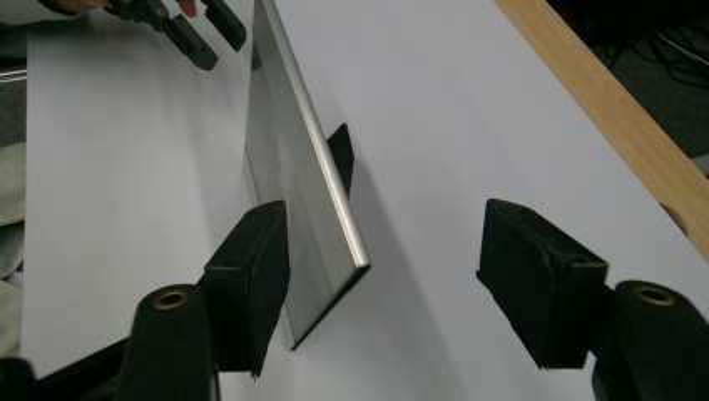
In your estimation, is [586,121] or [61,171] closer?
[61,171]

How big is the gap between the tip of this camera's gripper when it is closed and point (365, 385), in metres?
0.172

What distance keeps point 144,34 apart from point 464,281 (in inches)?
15.13

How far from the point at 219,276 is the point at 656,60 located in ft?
7.296

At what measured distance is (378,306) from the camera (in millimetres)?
264

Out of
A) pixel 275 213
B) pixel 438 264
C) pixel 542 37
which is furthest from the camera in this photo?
pixel 542 37

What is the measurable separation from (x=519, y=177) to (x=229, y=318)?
1.026 feet

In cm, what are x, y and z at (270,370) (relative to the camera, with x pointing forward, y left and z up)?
(23.9, 5.5, -11.2)

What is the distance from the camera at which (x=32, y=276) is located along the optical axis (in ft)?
0.831

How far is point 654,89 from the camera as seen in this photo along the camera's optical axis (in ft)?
5.161

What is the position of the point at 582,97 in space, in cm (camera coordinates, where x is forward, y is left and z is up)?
(38.9, -24.7, 11.1)

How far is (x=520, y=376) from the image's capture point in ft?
0.819

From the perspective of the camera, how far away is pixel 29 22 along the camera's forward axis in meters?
0.325

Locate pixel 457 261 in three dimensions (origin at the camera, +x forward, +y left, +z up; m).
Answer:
(0.284, -0.081, -0.048)

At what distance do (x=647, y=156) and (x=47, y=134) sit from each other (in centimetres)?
55.8

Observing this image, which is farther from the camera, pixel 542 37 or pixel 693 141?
pixel 693 141

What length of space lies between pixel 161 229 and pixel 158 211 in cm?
1.7

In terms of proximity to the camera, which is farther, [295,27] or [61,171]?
[295,27]

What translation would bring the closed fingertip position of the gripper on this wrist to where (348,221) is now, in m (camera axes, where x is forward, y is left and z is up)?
(0.010, 0.011, -0.001)

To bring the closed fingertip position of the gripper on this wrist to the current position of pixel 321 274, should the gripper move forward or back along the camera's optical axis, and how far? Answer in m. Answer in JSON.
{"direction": "forward", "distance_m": 0.035}

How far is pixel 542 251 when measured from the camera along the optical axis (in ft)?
0.241

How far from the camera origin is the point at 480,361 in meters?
0.252

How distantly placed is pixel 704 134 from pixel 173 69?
197.7cm

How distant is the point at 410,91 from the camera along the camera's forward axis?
363mm

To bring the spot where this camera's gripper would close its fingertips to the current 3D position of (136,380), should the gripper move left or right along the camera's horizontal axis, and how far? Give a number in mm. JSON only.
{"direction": "left", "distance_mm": 39}

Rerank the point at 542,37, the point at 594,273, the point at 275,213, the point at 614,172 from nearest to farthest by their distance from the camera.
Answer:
the point at 594,273 < the point at 275,213 < the point at 614,172 < the point at 542,37

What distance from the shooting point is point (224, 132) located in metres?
0.321
